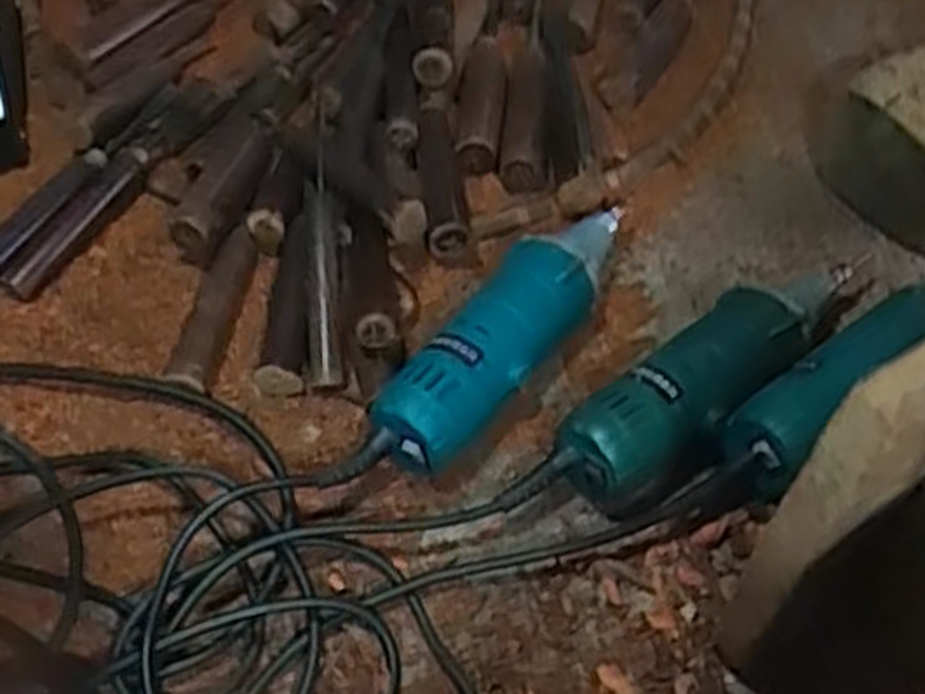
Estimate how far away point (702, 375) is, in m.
0.561
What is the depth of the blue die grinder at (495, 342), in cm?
59.6
